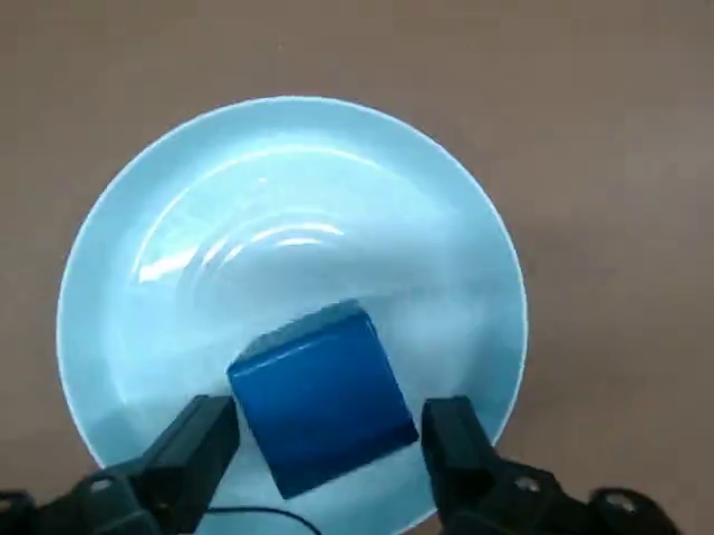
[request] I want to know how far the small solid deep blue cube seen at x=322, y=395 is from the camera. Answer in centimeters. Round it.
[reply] Seen from the camera, the small solid deep blue cube seen at x=322, y=395 lies at a depth of 14 centimeters.
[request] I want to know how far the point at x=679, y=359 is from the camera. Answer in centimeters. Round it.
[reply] Seen from the camera, the point at x=679, y=359 lies at a depth of 21 centimeters.
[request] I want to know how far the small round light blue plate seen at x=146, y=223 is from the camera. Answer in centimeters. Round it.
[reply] Seen from the camera, the small round light blue plate seen at x=146, y=223 lies at a depth of 18 centimeters.
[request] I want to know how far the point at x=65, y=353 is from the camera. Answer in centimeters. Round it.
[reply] Seen from the camera, the point at x=65, y=353 lies at a depth of 16 centimeters.
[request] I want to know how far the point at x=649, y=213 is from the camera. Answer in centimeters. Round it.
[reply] Seen from the camera, the point at x=649, y=213 lies at a depth of 21 centimeters.
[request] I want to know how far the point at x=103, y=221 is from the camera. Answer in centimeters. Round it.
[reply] Seen from the camera, the point at x=103, y=221 lies at a depth of 17 centimeters.
